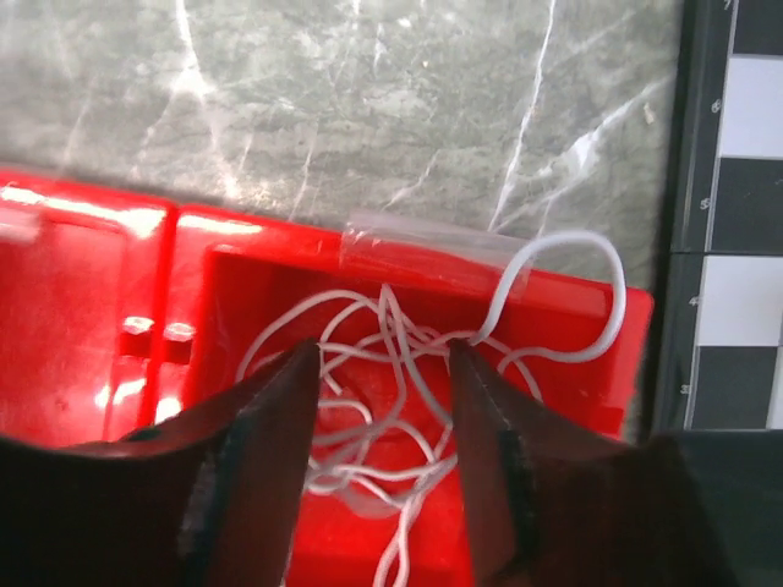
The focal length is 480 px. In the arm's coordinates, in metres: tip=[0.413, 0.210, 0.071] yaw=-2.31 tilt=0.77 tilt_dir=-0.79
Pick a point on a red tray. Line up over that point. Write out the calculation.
Red tray: pixel (137, 299)
Spot straight below the gripper: (383, 327)
Offset right in the image ≈ -0.057 m
Offset up in the image ≈ 0.020 m
Image right, in the arm's axes = (cos(yaw), sin(yaw)) = (cos(-2.31), sin(-2.31)) = (-0.674, -0.739)
Image up, in the arm's axes = (-sin(yaw), cos(yaw)) = (0.739, -0.674)
Move = offset right × image right + offset up × image up = -0.057 × (-0.674, -0.739) + 0.020 × (0.739, -0.674) = (0.053, 0.029) m
Target = tip + move = (0.413, 0.210) + (0.053, 0.029) = (0.466, 0.239) m
Distance to move = √(0.053² + 0.029²) = 0.060 m
Lined up to begin with (within 0.02 m)? 0.060 ≥ 0.02, so no
